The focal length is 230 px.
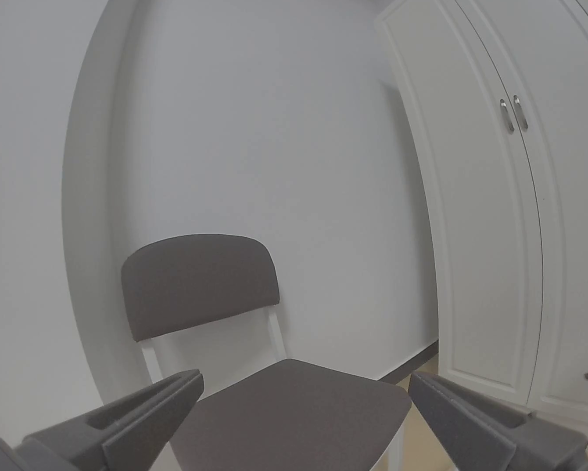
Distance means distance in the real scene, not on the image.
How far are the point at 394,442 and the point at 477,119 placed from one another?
941 mm

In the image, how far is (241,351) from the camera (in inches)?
25.33

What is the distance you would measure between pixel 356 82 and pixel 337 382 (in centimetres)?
127.3

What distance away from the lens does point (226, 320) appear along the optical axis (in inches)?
25.21

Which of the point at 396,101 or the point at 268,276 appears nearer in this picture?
the point at 268,276

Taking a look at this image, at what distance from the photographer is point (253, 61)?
2.605 ft

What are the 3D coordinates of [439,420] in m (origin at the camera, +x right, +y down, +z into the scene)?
(0.049, 0.061, 0.052)

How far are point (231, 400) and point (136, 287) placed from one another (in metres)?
0.306

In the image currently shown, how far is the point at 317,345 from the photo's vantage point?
0.768 m

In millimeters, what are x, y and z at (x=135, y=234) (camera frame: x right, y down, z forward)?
(-444, -12, 567)

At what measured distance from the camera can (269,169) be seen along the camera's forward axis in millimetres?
769

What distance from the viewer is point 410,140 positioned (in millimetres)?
1161

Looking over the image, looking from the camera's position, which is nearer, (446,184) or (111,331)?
(111,331)

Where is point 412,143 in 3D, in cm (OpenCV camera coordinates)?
(66.3, -53.5, 116.7)

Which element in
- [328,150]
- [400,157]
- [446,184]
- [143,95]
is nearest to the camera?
[143,95]

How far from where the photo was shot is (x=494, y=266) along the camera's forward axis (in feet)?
1.910

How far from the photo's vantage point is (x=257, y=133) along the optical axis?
30.15 inches

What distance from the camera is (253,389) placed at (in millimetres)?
432

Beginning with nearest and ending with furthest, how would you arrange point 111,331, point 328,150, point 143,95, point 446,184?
point 111,331
point 143,95
point 446,184
point 328,150

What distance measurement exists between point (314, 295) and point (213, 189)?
0.492m

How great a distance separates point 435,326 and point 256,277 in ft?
3.723

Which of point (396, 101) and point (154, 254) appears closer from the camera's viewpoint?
point (154, 254)

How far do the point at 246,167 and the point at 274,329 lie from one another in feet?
1.692
